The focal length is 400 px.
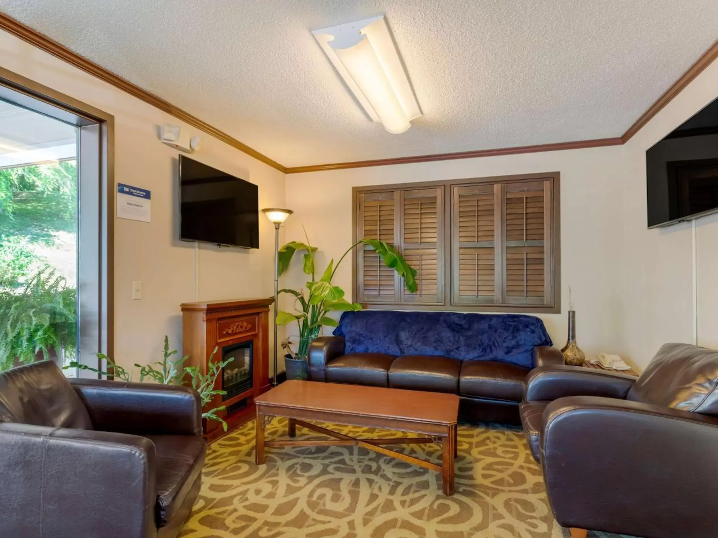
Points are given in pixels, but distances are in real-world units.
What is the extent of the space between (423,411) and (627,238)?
270 centimetres

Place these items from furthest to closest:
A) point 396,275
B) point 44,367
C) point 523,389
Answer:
1. point 396,275
2. point 523,389
3. point 44,367

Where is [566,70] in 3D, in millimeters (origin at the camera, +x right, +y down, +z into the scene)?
(1271, -1219, 2527)

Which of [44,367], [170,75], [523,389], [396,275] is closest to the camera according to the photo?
[44,367]

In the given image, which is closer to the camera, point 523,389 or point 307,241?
point 523,389

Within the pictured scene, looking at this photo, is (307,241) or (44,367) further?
(307,241)

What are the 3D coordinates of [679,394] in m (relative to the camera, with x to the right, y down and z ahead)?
(1.41, 0.56, 1.82)

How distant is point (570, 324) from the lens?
11.3ft

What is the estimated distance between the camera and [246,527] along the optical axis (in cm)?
183

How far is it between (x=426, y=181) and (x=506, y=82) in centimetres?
164

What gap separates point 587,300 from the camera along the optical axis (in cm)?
386

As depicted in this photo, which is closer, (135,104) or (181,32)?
(181,32)

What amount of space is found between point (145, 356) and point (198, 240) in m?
0.96

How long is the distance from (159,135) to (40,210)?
3.16 feet

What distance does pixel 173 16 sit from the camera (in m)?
1.90

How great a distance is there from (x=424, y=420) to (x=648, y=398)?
3.65ft

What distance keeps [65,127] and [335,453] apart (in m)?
2.71

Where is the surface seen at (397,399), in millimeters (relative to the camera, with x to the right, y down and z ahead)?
(232, 824, 2490)

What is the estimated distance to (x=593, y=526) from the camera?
1.75m

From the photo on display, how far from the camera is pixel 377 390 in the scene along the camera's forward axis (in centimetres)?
272

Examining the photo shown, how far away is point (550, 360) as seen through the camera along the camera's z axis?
10.00 feet

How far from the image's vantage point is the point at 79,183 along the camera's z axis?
7.85 ft

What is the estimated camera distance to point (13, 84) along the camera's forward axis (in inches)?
75.7
